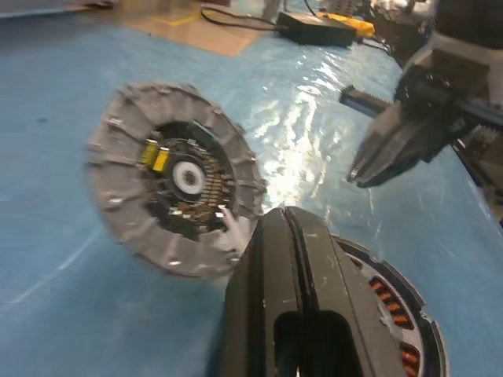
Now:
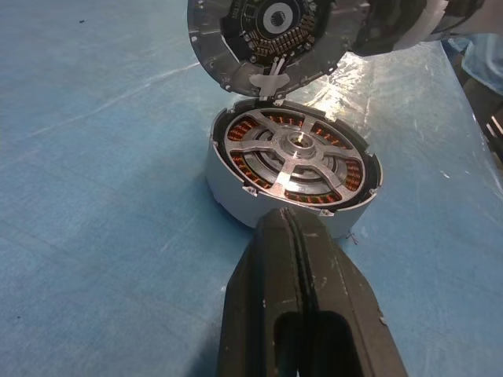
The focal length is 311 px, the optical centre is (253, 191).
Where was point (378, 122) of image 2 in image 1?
[384, 206]
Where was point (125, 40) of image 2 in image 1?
hidden
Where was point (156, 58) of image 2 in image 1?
hidden
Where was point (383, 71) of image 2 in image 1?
hidden
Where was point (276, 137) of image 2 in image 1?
hidden
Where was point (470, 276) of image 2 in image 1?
out of view
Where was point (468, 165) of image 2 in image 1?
[484, 246]
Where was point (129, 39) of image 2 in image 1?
hidden
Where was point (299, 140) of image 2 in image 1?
hidden
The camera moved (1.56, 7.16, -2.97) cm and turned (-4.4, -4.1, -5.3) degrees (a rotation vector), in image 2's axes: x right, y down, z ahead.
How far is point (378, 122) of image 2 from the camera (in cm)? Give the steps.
In image 1: (384, 206)
Lens distortion: small
Corrected for the turn = (384, 206) rotated by (4.4, 4.1, 5.3) degrees = (410, 196)
Disparity in y = 196 − 122 = 74 px
Pixels from centre = 196 − 191 = 5 px
Depth = (focal length × move down − pixels from centre × move ahead) ÷ disparity = (311 × 7.16 − 5 × (-2.97)) ÷ 74 = (2226.76 − (-14.85)) ÷ 74 = 2241.61 ÷ 74 = 30.3 cm
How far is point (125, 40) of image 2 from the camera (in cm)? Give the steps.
In image 1: hidden, so can't triangulate
Estimated depth ≈ 29.0 cm
